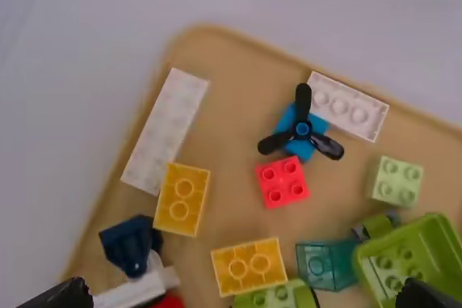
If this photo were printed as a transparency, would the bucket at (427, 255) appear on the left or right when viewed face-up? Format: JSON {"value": "right"}
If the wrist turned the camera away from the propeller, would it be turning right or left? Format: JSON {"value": "left"}
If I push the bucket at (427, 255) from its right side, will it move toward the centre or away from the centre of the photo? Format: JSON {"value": "toward the centre"}
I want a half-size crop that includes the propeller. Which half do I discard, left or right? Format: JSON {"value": "left"}
